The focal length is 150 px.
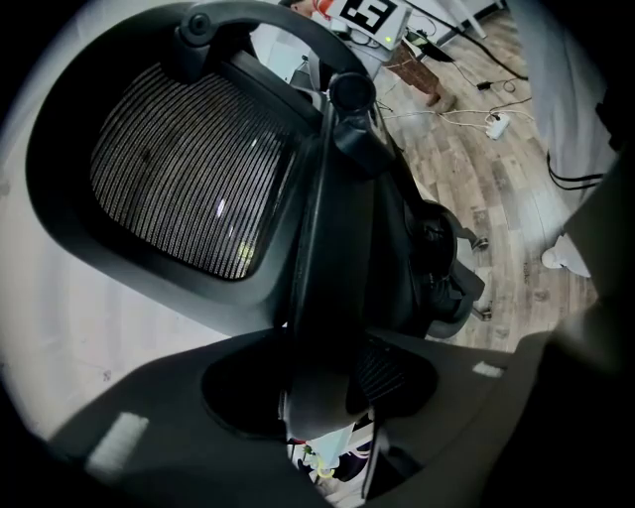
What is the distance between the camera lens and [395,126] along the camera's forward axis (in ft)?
4.338

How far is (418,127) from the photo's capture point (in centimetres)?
103.8
